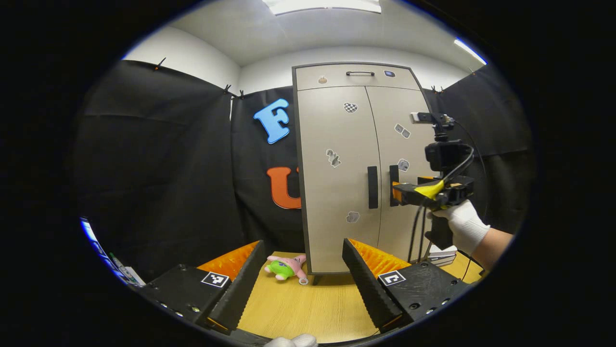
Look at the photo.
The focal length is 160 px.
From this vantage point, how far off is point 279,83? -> 111.3 cm
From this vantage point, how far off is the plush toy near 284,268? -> 65.9 cm
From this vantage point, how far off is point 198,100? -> 67.3 cm
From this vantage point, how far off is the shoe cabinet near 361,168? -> 47.3 cm
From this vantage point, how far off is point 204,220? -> 71.1 cm
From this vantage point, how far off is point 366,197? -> 47.8 cm
